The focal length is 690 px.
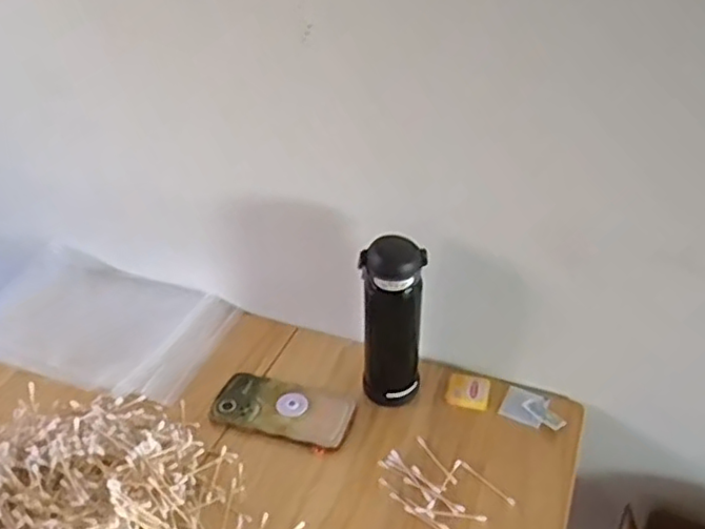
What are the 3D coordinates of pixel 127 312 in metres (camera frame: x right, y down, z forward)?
(-0.299, 0.065, 0.920)

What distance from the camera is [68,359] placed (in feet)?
2.792

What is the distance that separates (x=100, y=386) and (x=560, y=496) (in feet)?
1.781

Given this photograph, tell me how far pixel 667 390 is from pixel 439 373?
259 mm

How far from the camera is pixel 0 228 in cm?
107.2

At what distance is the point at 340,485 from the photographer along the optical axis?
720 millimetres

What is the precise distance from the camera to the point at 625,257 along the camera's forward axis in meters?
0.653

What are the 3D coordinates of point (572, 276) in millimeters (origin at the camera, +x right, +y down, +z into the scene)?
(231, 12, 716)

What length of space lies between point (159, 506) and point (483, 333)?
1.384 ft

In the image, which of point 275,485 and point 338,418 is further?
point 338,418

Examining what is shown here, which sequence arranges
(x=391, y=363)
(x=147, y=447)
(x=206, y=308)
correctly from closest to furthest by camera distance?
(x=147, y=447) → (x=391, y=363) → (x=206, y=308)

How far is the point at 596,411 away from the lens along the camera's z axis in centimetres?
80.6

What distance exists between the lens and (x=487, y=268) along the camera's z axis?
2.576 feet

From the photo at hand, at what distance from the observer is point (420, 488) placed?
2.340ft

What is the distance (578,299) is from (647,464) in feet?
0.859

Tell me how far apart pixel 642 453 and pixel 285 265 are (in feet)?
1.651

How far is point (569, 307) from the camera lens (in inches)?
29.56

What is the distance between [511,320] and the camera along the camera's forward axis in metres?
0.810

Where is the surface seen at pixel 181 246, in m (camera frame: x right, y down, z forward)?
(-0.227, -0.023, 0.919)

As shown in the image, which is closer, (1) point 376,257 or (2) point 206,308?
(1) point 376,257

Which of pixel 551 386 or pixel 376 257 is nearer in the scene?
pixel 376 257

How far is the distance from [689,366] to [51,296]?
78.8 cm

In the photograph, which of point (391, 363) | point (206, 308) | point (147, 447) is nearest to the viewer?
point (147, 447)
